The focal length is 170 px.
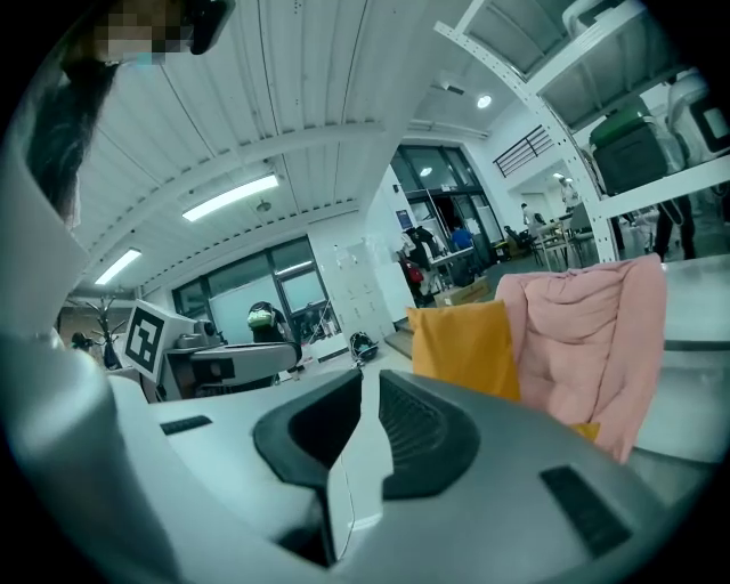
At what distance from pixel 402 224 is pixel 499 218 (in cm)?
333.1

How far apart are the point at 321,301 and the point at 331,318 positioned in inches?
15.64

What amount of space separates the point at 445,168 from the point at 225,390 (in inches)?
237.03

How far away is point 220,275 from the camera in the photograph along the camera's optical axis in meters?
3.002

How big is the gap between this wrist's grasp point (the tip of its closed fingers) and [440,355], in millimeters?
467

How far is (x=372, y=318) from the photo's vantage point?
114.40 inches

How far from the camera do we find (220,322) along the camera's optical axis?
9.637 ft

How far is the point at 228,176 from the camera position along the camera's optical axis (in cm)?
146.0

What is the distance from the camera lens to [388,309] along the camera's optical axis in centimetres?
296.6

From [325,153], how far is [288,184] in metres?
0.711

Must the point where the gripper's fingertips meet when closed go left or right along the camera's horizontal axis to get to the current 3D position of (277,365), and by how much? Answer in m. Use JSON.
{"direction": "left", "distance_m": 0.077}

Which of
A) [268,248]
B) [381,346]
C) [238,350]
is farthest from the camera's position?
[268,248]

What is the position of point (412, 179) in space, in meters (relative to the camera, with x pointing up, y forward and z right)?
(2.884, 4.010, 1.080)

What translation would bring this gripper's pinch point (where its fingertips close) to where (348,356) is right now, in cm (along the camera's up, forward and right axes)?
(-109.2, 270.9, -37.9)

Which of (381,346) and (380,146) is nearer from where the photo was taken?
(380,146)

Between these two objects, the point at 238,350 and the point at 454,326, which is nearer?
the point at 238,350

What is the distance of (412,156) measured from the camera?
13.393ft

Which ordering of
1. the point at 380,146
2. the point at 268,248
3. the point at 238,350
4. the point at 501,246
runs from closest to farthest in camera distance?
the point at 238,350
the point at 380,146
the point at 268,248
the point at 501,246

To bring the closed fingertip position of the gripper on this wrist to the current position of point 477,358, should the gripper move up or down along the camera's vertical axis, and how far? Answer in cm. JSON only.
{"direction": "down", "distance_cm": 16.6}

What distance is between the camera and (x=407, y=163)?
400.0 cm

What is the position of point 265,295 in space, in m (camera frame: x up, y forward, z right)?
(-0.133, 3.179, -2.153)

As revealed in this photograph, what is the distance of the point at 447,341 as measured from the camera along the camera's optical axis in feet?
1.674

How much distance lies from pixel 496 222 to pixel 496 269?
191.4cm

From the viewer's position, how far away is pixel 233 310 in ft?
9.899

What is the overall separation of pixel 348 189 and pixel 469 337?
10.193ft

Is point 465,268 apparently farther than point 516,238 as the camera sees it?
No

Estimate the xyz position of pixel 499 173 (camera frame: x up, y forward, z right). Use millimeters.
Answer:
(3724, 4156, 4114)
